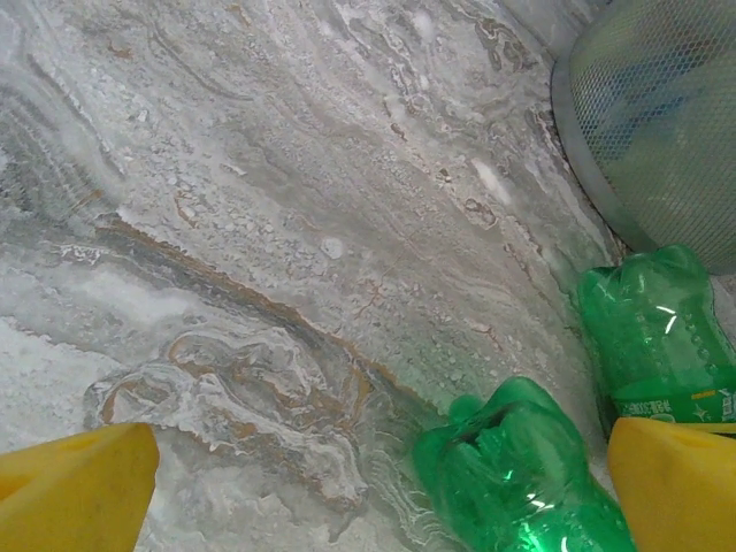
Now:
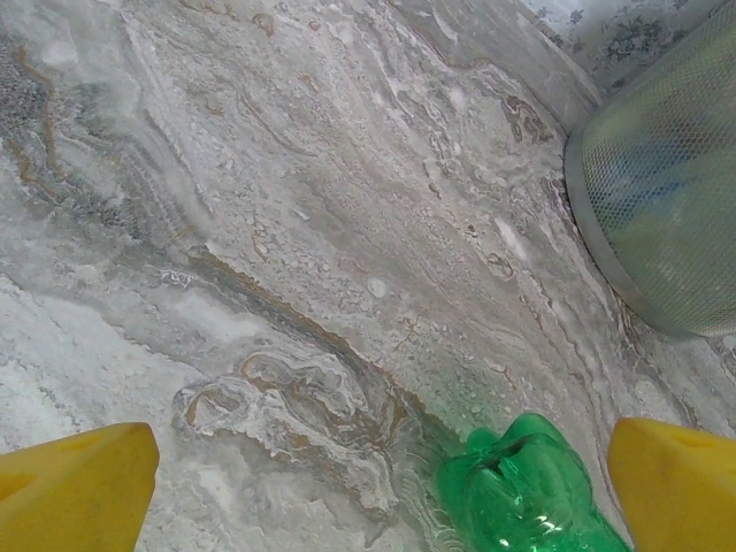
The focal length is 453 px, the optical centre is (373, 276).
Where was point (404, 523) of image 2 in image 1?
[375, 511]
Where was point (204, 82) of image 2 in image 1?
[104, 18]
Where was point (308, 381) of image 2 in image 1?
[252, 360]
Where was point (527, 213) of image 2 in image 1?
[510, 151]
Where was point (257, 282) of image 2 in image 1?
[183, 251]
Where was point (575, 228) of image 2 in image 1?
[566, 165]
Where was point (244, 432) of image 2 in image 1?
[175, 426]
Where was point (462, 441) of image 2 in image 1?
[441, 412]
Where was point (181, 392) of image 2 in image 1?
[93, 387]
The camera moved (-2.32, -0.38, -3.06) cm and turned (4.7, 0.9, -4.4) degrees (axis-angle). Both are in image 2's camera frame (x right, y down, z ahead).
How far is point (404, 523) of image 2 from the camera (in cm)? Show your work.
Match in image 1: (375, 511)
Lens distortion: small
Without the rotation = (375, 511) rotated by (-4.7, -0.9, 4.4) degrees = (347, 560)
Parallax in x = 347 - 404 = -57 px
Pixels from centre = 347 - 373 = -26 px
Depth = (focal length × move right - pixels from centre × move ahead) / parallax = (453 × (-2.32) - (-26) × (-3.06)) / (-57) = (-1050.96 - 79.56) / (-57) = -1130.52 / (-57) = 19.8 cm
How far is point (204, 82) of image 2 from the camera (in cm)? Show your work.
Match in image 1: (104, 18)
Lens distortion: small
Without the rotation = (104, 18) rotated by (-4.7, -0.9, 4.4) degrees = (125, 44)
Parallax in x = 125 - 204 = -79 px
Pixels from centre = 125 - 373 = -248 px
Depth = (focal length × move right - pixels from centre × move ahead) / parallax = (453 × (-2.32) - (-248) × (-3.06)) / (-79) = (-1050.96 - 758.88) / (-79) = -1809.84 / (-79) = 22.9 cm
